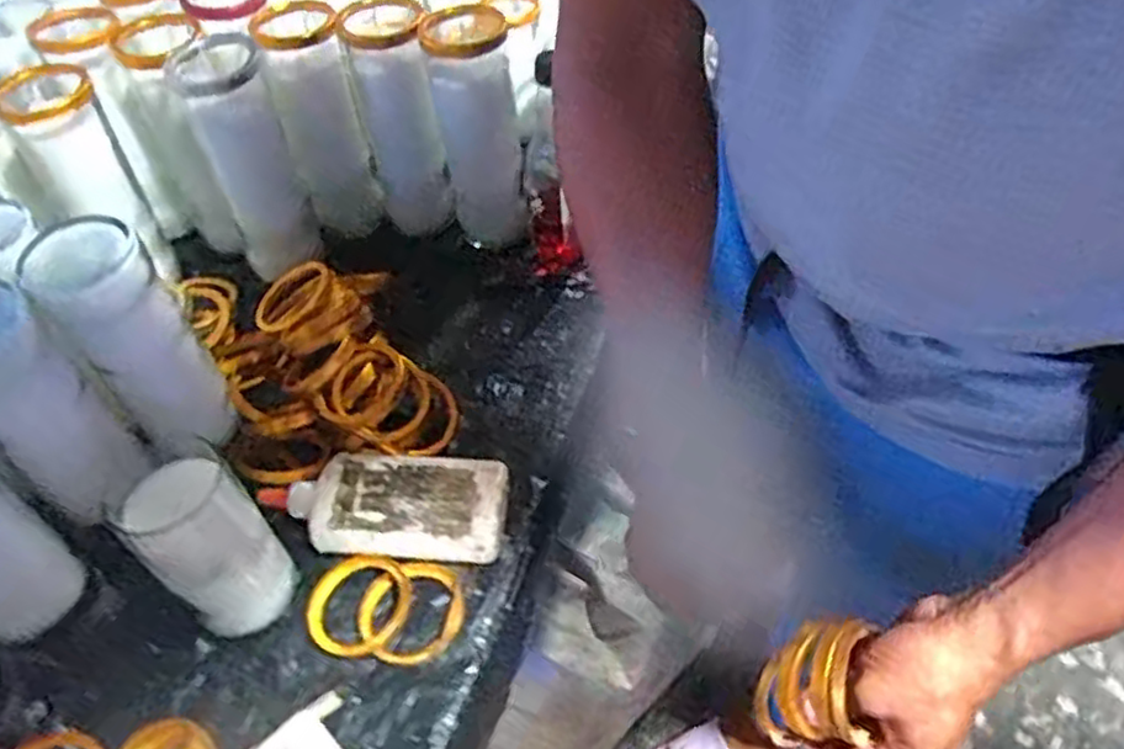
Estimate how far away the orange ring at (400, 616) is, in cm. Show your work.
Endpoints: (360, 614), (466, 614)
Actual size ~ 7.0 cm
Size in pixels = 466 - 360 = 106 px
Focal length ~ 820 px
Distance from the camera = focal length * actual size / size in pixels = 820 * 7.0 / 106 = 54.2 cm
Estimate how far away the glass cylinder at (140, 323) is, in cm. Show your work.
Endpoints: (52, 228), (226, 442)
Actual size ~ 19.2 cm
Size in pixels = sqrt((226 - 52)**2 + (442 - 228)**2) = 276 px
Distance from the camera = focal length * actual size / size in pixels = 820 * 19.2 / 276 = 57.0 cm
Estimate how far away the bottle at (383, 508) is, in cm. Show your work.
Endpoints: (285, 502), (507, 513)
Actual size ~ 15.8 cm
Size in pixels = sqrt((507 - 285)**2 + (513 - 502)**2) = 222 px
Distance from the camera = focal length * actual size / size in pixels = 820 * 15.8 / 222 = 58.4 cm
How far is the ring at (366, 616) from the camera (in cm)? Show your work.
Endpoints: (305, 604), (411, 603)
Actual size ~ 7.0 cm
Size in pixels = sqrt((411 - 305)**2 + (604 - 603)**2) = 106 px
Distance from the camera = focal length * actual size / size in pixels = 820 * 7.0 / 106 = 54.2 cm
